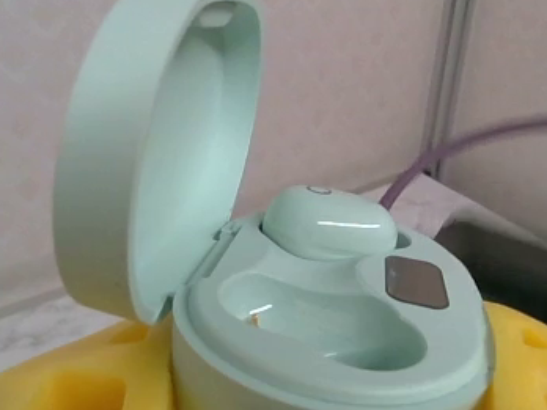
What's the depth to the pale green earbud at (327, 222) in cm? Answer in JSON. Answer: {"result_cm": 9.1}
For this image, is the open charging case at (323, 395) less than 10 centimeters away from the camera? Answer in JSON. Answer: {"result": true}
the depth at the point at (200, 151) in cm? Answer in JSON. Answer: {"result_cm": 10.2}
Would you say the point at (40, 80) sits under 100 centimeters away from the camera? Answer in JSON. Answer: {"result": true}
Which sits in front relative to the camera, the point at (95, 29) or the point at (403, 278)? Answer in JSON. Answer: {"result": "point at (403, 278)"}
